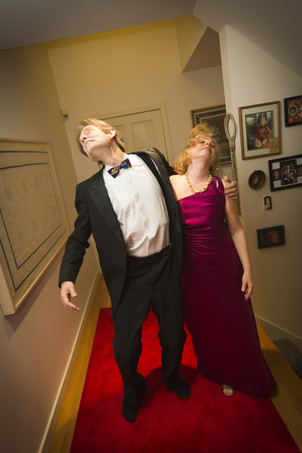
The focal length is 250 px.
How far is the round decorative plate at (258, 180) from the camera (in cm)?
201.8
